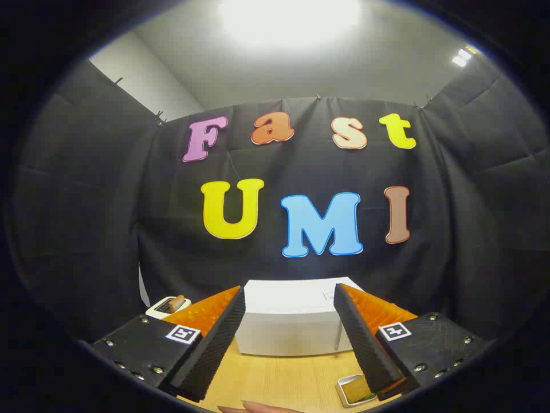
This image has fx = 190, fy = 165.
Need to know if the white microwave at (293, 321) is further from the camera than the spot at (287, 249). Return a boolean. false
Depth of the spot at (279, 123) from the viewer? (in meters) roughly 0.944 meters
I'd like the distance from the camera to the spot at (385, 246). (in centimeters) roughly 71.7 centimeters
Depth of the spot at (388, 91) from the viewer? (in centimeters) roughly 168.9 centimeters
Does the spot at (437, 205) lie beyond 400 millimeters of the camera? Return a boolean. true
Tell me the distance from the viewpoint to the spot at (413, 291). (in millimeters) roughly 660 millimeters
